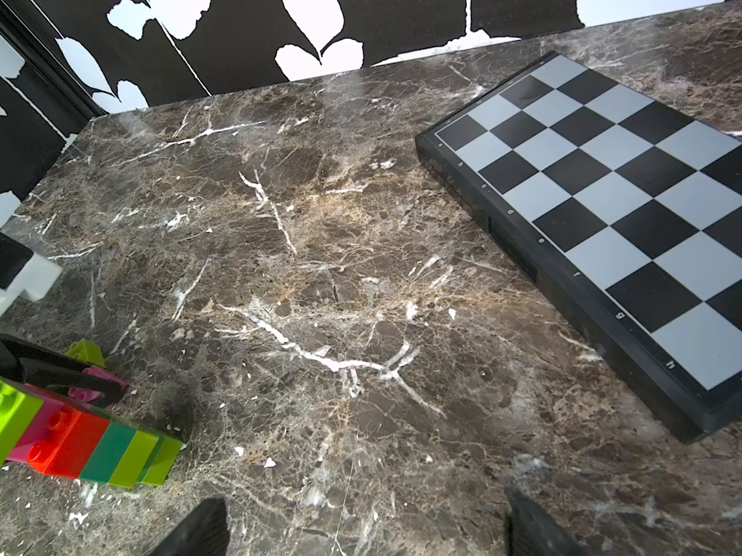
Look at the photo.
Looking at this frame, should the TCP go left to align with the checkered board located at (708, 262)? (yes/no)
No.
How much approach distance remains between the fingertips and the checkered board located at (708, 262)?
128 mm in the pointing direction.
